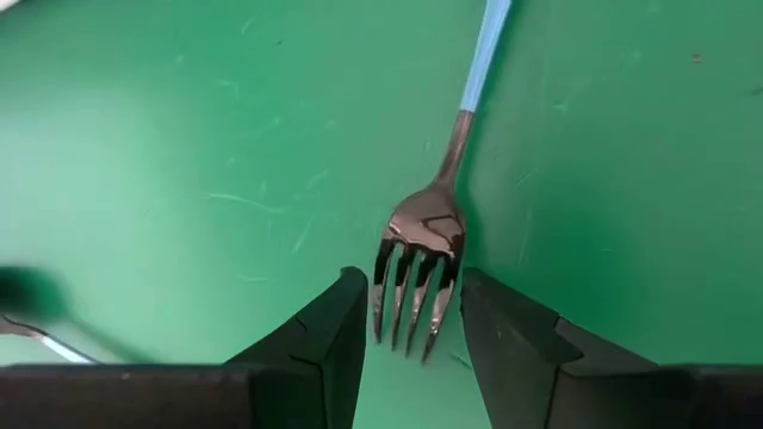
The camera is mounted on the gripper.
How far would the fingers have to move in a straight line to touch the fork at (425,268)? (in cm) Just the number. 0.5
